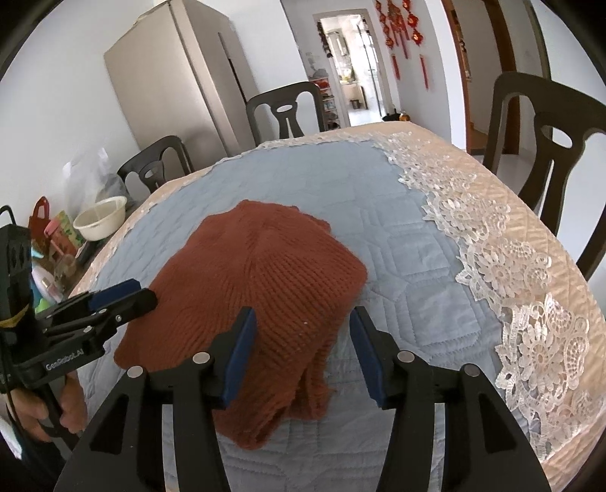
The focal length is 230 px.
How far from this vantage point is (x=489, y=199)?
202 mm

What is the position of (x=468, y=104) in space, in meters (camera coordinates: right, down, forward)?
(1.595, -1.425, 1.429)

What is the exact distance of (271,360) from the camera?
108mm

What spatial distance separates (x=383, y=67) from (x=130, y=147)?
3.338 metres

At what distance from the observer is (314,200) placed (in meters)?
0.287

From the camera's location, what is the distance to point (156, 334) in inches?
5.48

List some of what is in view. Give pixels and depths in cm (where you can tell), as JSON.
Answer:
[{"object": "beige quilted cover", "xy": [560, 265]}, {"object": "tall grey fridge", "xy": [178, 76], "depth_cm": 81.2}, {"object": "cream bowl", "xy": [100, 220], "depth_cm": 49.8}]

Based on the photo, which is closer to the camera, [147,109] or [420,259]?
[420,259]

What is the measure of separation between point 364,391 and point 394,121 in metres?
0.633

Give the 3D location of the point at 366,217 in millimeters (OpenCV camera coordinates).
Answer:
(67, -38, 232)

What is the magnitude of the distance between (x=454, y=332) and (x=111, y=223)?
2.670 feet

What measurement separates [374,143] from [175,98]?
3.682 feet

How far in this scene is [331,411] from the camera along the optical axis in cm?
11.0

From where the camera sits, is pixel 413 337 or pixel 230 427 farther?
pixel 413 337

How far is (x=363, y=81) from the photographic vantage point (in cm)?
325.9

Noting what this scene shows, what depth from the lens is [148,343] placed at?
0.450ft

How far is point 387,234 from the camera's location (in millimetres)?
206

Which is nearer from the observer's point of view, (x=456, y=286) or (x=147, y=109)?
(x=456, y=286)
